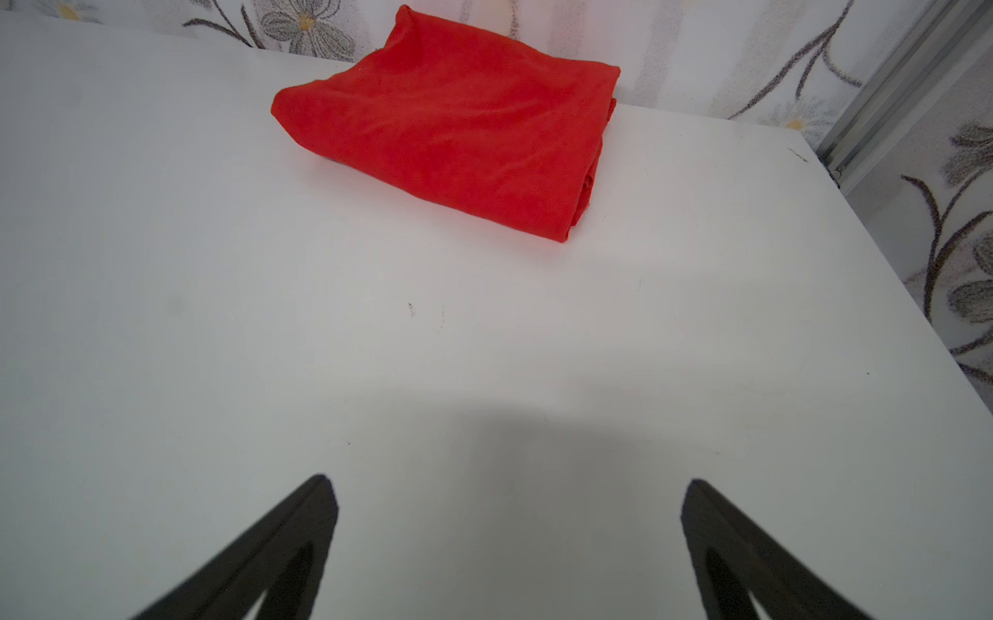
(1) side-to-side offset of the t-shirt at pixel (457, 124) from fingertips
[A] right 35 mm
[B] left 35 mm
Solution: [B] left 35 mm
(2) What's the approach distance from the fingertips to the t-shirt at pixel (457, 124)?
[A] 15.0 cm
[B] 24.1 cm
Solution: [B] 24.1 cm
